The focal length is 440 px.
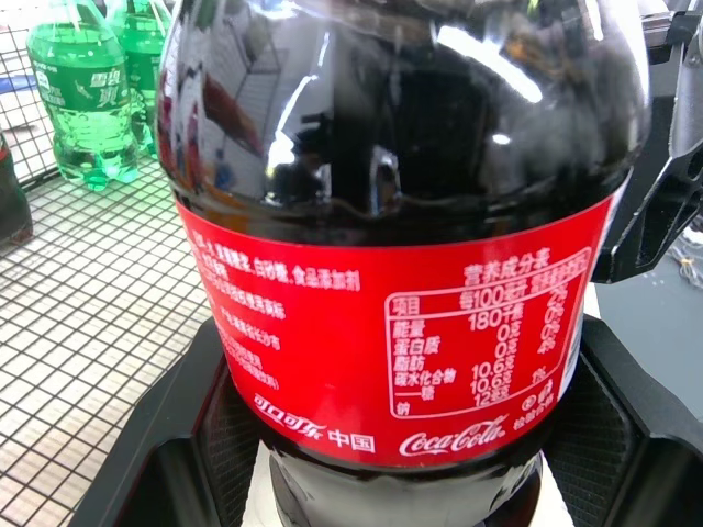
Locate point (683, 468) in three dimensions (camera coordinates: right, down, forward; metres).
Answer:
(0.042, 0.025, 0.054)

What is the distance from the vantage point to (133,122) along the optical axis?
35.5cm

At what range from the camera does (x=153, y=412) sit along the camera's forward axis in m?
0.060

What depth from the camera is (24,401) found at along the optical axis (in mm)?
224

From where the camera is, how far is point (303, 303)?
2.04 inches

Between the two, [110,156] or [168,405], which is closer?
[168,405]

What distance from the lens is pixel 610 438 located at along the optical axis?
2.40 inches

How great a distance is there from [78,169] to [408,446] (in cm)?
36.9

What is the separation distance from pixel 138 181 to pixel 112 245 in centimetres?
8.7

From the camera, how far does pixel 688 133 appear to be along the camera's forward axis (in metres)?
0.091

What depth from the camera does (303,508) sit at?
0.075m

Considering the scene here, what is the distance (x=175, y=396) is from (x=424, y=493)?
0.038 m

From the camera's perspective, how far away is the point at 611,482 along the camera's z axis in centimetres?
6.1

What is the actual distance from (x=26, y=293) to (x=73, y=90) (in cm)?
14.3

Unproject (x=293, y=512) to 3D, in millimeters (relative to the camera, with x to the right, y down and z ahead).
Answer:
(-10, 46, 80)

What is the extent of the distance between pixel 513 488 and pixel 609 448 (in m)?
0.018

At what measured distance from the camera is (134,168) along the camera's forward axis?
373 millimetres

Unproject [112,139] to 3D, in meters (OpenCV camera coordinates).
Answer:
(-0.186, -0.099, 0.339)

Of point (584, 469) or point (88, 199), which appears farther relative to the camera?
point (88, 199)

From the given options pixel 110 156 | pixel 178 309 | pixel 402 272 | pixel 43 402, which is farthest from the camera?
pixel 110 156

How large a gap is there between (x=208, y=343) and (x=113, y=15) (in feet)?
1.176

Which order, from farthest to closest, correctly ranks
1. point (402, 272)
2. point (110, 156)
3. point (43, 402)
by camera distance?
1. point (110, 156)
2. point (43, 402)
3. point (402, 272)

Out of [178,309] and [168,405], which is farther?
[178,309]
